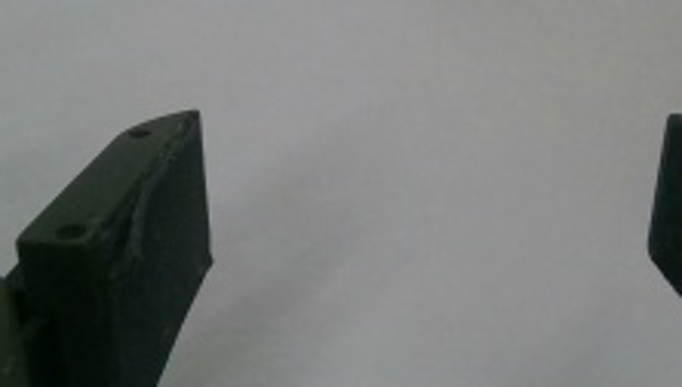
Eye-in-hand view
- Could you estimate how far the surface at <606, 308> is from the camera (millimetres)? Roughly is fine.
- I'd estimate 187 mm.
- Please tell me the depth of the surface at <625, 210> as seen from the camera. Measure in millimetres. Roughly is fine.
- 208 mm from the camera.
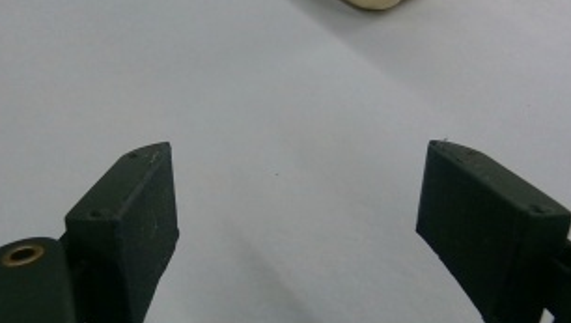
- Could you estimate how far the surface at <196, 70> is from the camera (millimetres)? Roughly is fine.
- I'd estimate 220 mm.
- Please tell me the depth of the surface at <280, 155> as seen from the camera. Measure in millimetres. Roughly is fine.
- 193 mm from the camera.
